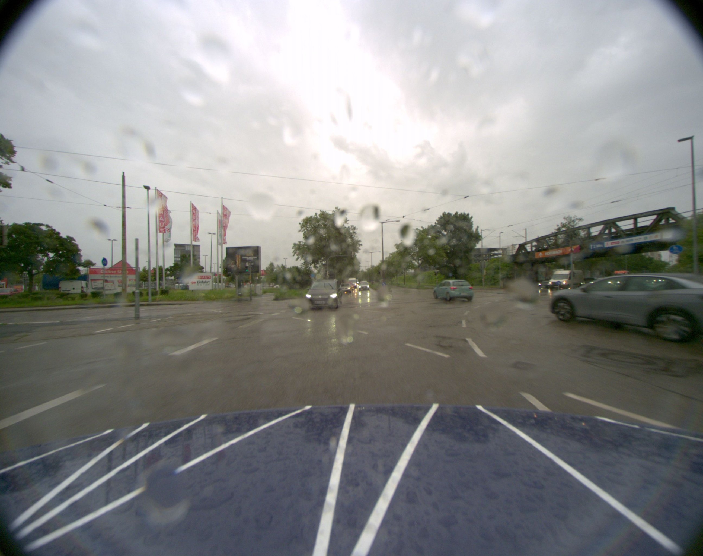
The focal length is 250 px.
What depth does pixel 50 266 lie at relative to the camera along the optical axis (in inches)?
1112

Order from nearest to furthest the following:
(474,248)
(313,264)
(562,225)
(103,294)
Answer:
(103,294)
(313,264)
(474,248)
(562,225)

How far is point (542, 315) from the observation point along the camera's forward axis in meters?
10.6

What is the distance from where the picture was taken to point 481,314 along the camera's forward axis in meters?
10.9

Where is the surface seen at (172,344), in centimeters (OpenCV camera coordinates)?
(-487, 170, 665)

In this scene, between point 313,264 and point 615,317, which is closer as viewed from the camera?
point 615,317

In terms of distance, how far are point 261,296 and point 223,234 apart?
969 centimetres

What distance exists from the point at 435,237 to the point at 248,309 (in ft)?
153

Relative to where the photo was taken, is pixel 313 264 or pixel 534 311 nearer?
pixel 534 311

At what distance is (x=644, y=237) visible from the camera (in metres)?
26.9

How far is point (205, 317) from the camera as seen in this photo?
11603mm

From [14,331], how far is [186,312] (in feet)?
18.6

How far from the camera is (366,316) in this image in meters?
10.9

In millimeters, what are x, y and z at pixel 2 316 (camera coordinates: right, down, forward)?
(-18382, 1890, 12936)

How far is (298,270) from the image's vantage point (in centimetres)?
5240

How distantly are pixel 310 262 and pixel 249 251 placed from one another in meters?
16.4

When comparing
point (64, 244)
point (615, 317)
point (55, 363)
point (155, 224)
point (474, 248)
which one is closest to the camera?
point (55, 363)

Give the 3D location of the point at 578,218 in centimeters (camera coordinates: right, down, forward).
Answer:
(6398, -1765, 6990)

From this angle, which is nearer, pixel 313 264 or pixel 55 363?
pixel 55 363

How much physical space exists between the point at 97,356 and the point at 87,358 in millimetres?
154

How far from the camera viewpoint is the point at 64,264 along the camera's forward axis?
2839 cm

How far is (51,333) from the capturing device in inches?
323

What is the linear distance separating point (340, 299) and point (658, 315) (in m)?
11.3
